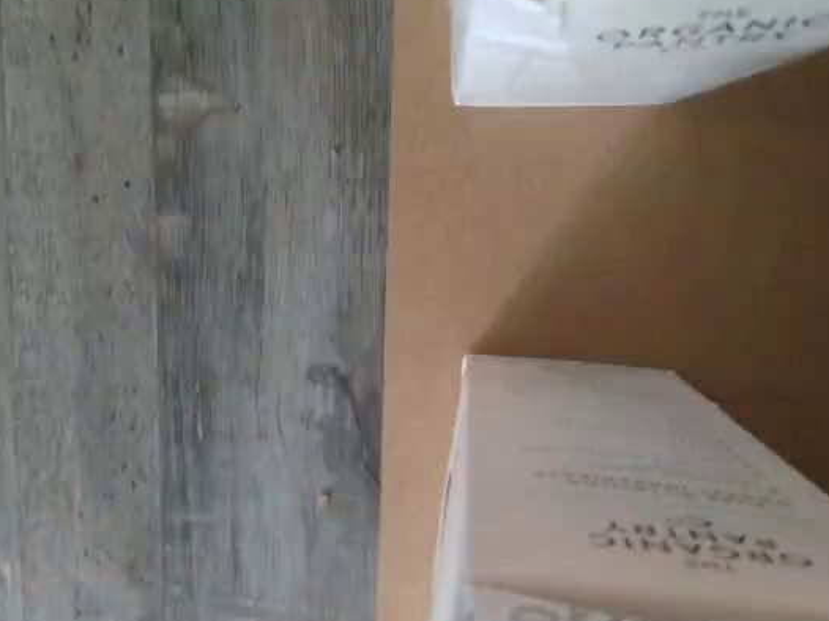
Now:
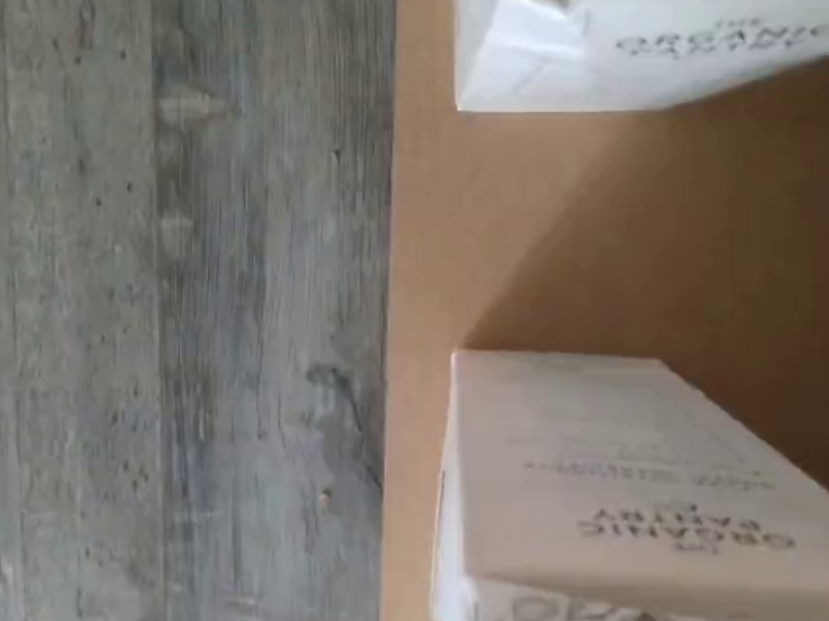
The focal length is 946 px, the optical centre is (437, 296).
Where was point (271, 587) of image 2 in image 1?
[271, 588]
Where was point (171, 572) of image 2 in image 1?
[169, 573]
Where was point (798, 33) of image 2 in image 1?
[788, 25]
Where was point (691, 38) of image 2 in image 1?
[676, 31]
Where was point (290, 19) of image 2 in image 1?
[289, 14]
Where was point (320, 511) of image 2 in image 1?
[319, 512]
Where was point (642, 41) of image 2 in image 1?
[624, 34]
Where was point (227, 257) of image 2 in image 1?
[226, 255]
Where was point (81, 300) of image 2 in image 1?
[78, 298]
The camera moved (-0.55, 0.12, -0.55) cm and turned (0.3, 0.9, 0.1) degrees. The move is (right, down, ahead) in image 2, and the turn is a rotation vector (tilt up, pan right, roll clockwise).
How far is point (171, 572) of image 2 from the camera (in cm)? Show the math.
Same point in image 1: (169, 573)
Lens distortion: small
With the camera's turn undone = (169, 573) rotated by (-0.3, -0.9, -0.1) degrees = (153, 580)
Parallax in x = 153 - 171 = -18 px
Pixels from centre = 153 - 437 = -284 px
Depth = (focal length · move right - pixels from centre · move ahead) / parallax = (946 · (-0.55) - (-284) · (-0.55)) / (-18) = (-520.3 - 156.2) / (-18) = -676.5 / (-18) = 37.6 cm
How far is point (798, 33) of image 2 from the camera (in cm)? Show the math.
Same point in image 1: (788, 25)
Lens distortion: small
With the camera's turn undone = (788, 25) rotated by (-0.3, -0.9, -0.1) degrees = (770, 31)
Parallax in x = 770 - 798 = -28 px
Pixels from centre = 770 - 437 = 333 px
Depth = (focal length · move right - pixels from centre · move ahead) / parallax = (946 · (-0.55) - 333 · (-0.55)) / (-28) = (-520.3 - (-183.15)) / (-28) = -337.15 / (-28) = 12.0 cm
